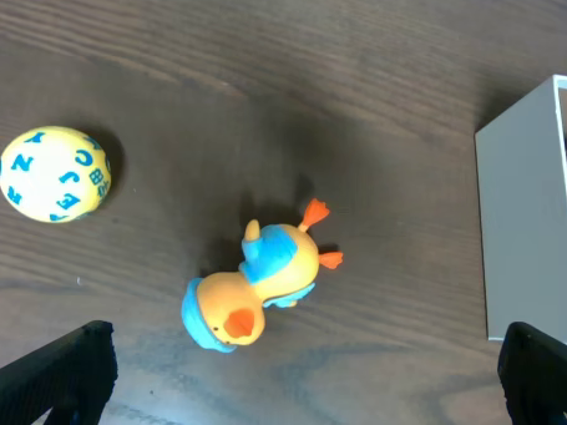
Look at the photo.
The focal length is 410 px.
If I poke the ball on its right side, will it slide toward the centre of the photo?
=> no
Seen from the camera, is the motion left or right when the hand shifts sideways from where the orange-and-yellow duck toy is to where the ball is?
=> left
